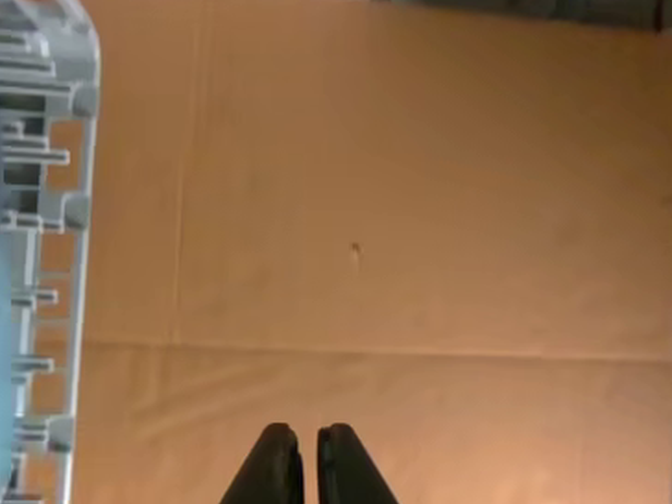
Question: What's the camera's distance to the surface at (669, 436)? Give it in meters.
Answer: 0.736m

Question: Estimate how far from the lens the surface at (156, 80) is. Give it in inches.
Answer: 25.6in

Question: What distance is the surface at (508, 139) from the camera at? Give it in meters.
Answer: 0.710m

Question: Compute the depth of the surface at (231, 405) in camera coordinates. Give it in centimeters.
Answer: 65.9cm

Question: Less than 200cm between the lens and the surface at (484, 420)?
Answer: yes

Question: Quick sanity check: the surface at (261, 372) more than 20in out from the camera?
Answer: yes

